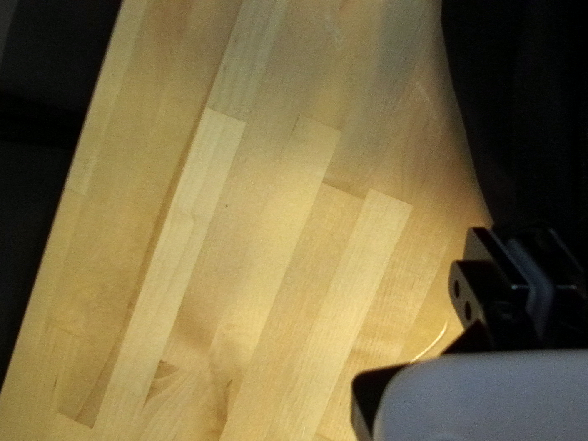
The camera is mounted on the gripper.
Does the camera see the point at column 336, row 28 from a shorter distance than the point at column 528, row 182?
No
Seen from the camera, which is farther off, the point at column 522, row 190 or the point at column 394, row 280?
The point at column 394, row 280
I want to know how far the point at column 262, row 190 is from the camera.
272 mm
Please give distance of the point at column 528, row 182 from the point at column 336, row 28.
140 mm
